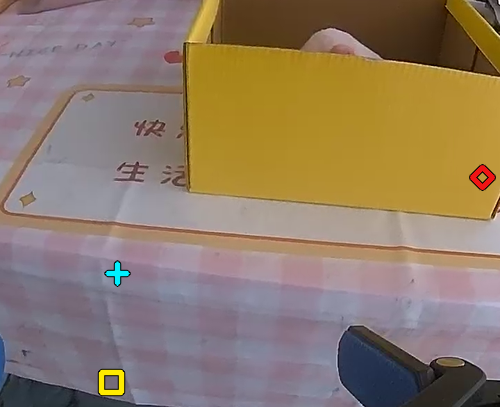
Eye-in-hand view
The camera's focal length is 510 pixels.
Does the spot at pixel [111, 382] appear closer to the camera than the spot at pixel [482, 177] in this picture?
no
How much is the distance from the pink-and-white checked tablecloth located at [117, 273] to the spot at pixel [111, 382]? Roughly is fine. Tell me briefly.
Straight line: 15 cm.
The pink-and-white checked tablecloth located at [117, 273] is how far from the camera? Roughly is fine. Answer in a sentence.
The camera is 33 cm from the pink-and-white checked tablecloth located at [117, 273].
